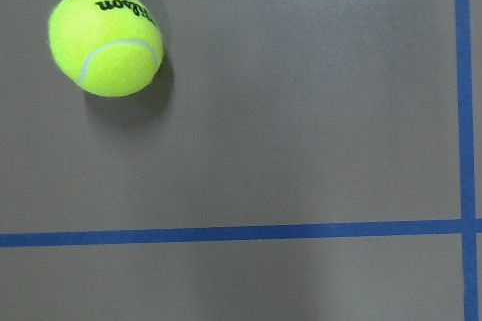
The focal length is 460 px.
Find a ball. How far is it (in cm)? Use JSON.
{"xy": [105, 37], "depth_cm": 26.9}
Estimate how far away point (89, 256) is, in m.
0.341
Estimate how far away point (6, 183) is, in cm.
34.4
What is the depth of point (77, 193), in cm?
34.0
